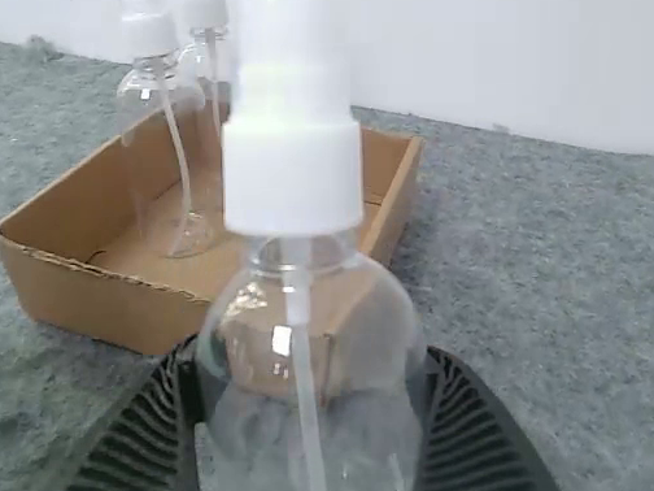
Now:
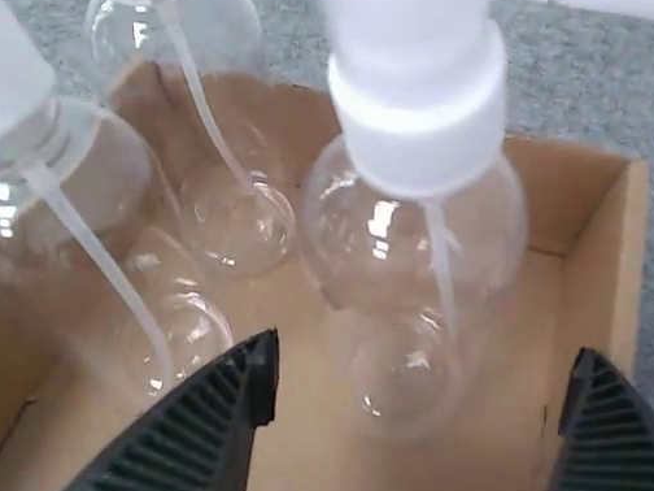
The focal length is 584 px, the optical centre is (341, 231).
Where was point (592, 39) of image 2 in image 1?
[430, 131]
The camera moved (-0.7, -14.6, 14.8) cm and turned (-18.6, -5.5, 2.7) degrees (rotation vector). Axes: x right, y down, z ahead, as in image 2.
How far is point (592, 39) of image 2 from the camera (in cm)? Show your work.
Match in image 1: (430, 131)
Lens distortion: small
Corrected for the turn = (430, 131) rotated by (18.6, 5.5, -2.7) degrees = (493, -95)
Disparity in y = -95 - 39 = -134 px
Pixels from centre = -95 - 231 = -326 px
Depth = (focal length * move down - pixels from centre * move ahead) / disparity = (584 * (-14.6) - (-326) * 14.8) / (-134) = (-8526.4 - (-4824.8)) / (-134) = -3701.6 / (-134) = 27.6 cm
